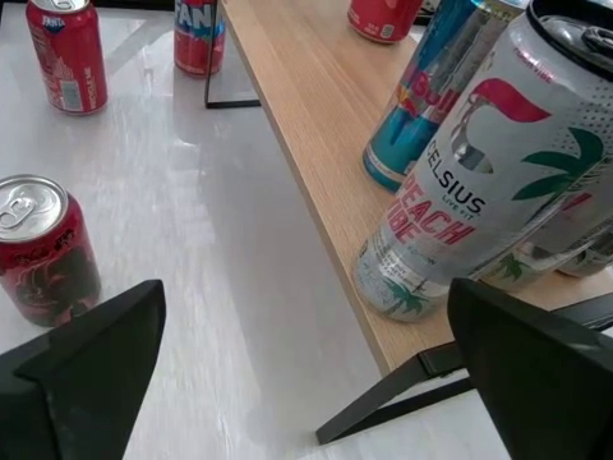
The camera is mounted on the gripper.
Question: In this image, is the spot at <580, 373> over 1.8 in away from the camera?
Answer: Yes.

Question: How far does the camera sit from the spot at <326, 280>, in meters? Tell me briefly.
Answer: From where the picture was taken, the spot at <326, 280> is about 0.420 m away.

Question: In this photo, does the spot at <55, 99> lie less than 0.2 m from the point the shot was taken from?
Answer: No.

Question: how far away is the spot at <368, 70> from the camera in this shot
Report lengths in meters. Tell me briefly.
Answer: In camera coordinates, the spot at <368, 70> has a depth of 0.392 m.

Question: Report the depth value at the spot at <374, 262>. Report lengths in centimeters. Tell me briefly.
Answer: In this image, the depth of the spot at <374, 262> is roughly 22.3 cm.

